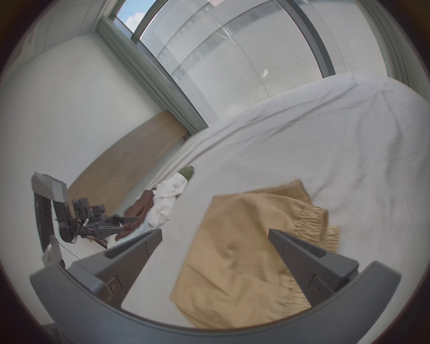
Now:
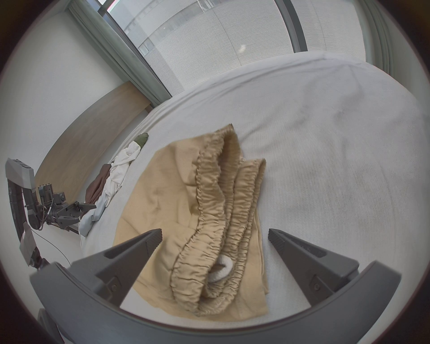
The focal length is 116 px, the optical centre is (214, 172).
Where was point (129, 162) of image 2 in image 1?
[176, 196]
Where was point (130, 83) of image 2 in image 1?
[168, 112]
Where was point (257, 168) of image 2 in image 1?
[337, 236]
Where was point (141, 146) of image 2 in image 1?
[188, 180]
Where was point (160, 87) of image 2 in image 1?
[196, 116]
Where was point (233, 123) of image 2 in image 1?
[299, 176]
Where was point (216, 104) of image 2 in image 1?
[269, 145]
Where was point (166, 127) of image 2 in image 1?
[214, 164]
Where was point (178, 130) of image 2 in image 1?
[231, 170]
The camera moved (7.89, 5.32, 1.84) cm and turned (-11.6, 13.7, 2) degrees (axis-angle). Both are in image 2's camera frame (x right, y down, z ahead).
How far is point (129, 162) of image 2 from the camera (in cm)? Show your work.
Same point in image 1: (176, 196)
Lens distortion: too large to triangulate
Estimated depth ≈ 40.0 cm
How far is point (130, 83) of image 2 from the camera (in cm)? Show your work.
Same point in image 1: (168, 112)
Lens distortion: too large to triangulate
Estimated depth ≈ 91.7 cm
